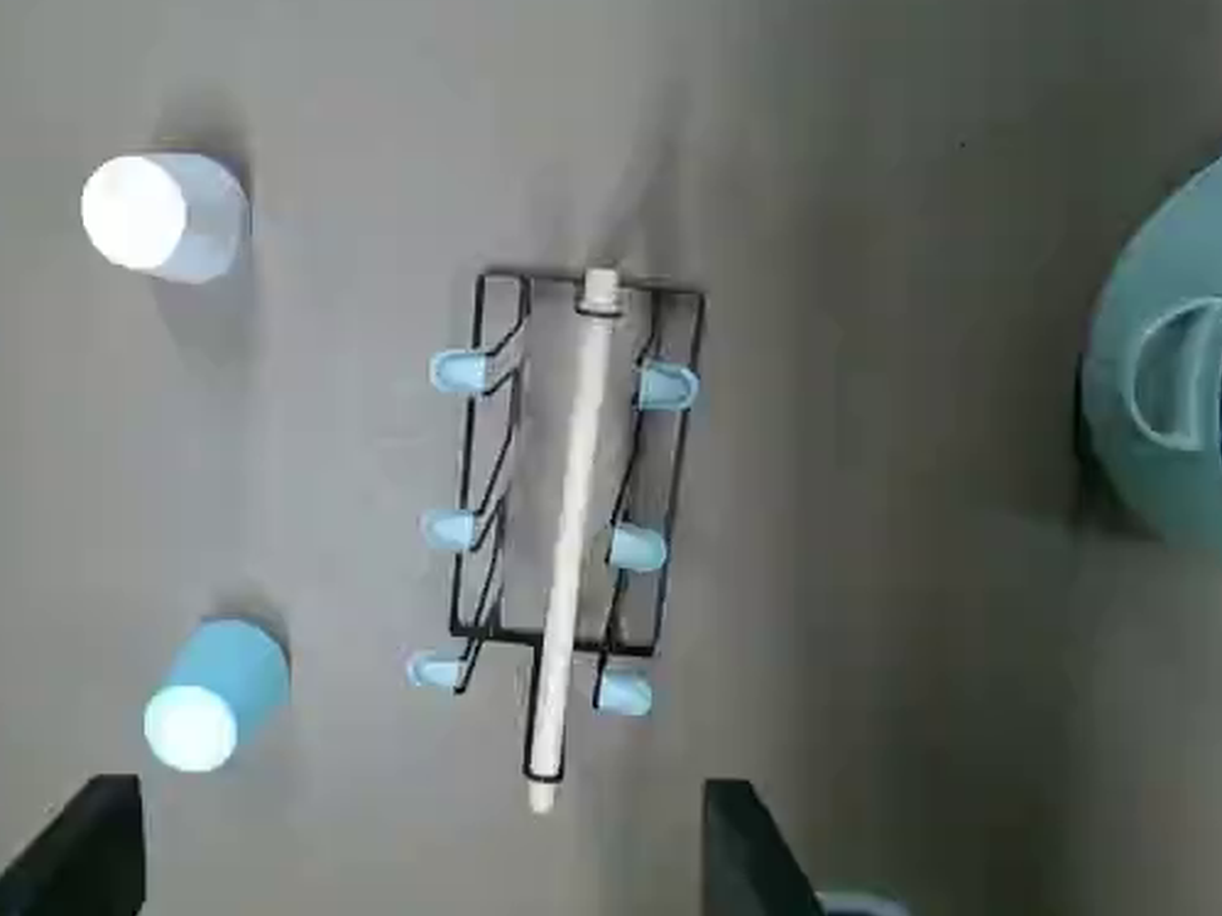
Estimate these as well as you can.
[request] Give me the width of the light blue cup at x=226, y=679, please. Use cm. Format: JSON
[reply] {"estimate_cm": 6.6}
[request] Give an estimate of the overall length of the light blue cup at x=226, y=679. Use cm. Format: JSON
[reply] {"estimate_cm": 10.5}
